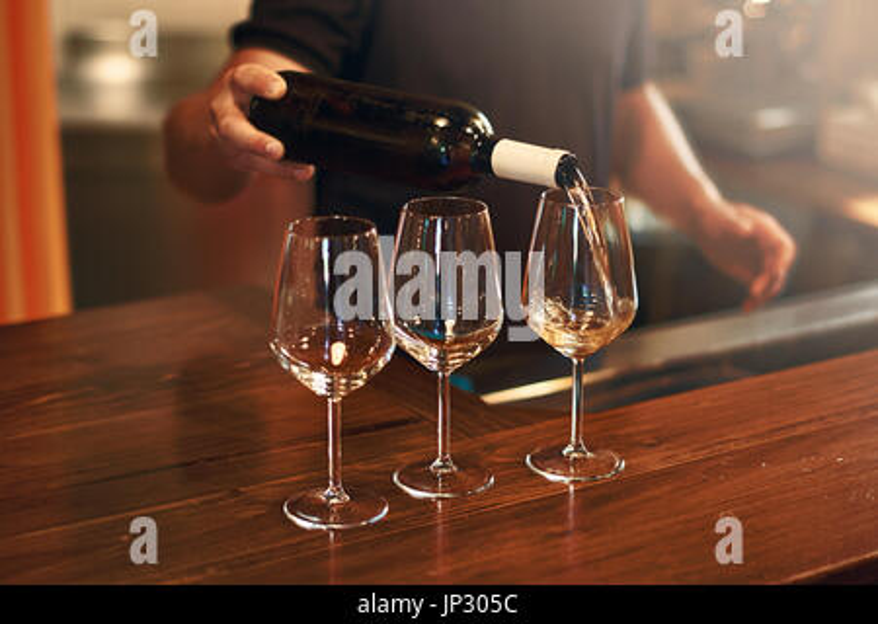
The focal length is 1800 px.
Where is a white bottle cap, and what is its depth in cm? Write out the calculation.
Location: (525, 162)
Endpoints: (492, 156), (557, 168)
Size in the image = √((557 − 492)² + (168 − 156)²) = 66 px
Physical size ≈ 5.0 cm
Depth = focal length × physical size ÷ size in the image = 1800 × 5.0 ÷ 66 = 136.4 cm
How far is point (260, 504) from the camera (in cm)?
133.7
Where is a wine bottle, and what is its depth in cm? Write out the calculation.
Location: (399, 135)
Endpoints: (250, 108), (574, 170)
Size in the image = √((574 − 250)² + (170 − 108)²) = 330 px
Physical size ≈ 27.8 cm
Depth = focal length × physical size ÷ size in the image = 1800 × 27.8 ÷ 330 = 151.6 cm
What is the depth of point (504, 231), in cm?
203.9
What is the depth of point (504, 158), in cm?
139.9
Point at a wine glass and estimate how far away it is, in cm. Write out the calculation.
Location: (332, 342)
Endpoints: (328, 217), (336, 525)
Size in the image = √((336 − 328)² + (525 − 217)²) = 308 px
Physical size ≈ 22.2 cm
Depth = focal length × physical size ÷ size in the image = 1800 × 22.2 ÷ 308 = 129.7 cm
